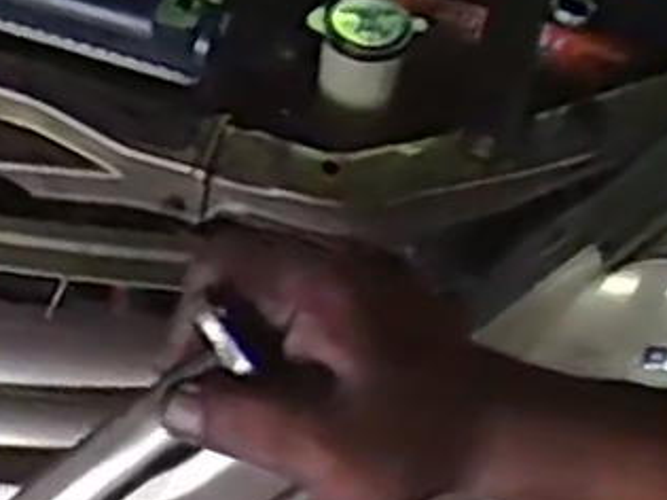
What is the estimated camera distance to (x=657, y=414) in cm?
49.8

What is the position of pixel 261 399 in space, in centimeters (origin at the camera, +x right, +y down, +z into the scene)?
(-2.2, 4.6, 43.6)

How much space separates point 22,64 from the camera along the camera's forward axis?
0.803 metres

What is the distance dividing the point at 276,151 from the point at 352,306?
14.18 inches

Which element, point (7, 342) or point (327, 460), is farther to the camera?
point (7, 342)

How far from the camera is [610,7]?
2.798 feet

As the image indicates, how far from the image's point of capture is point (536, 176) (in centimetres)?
79.6

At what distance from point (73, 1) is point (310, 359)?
1.403 feet

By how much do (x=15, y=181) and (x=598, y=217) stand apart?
0.326 metres

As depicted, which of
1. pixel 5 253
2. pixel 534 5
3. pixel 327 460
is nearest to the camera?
pixel 327 460

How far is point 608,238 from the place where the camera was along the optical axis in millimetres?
770

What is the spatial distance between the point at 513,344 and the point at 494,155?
10.6 cm

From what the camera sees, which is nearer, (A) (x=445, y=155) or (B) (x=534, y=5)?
(A) (x=445, y=155)

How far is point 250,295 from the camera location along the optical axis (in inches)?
18.07

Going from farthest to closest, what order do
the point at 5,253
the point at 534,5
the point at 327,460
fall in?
the point at 534,5, the point at 5,253, the point at 327,460

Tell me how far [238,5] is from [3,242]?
7.67 inches

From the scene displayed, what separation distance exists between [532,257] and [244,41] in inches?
8.28

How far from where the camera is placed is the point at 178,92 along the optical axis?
32.24 inches

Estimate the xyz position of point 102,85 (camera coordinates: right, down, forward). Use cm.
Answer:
(-13.4, -9.6, 81.1)

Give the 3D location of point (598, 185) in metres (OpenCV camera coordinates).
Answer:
(0.146, -0.036, 0.797)

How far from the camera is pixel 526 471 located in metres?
0.462

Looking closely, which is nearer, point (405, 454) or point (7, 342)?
point (405, 454)

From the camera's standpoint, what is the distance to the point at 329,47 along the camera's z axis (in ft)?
2.649
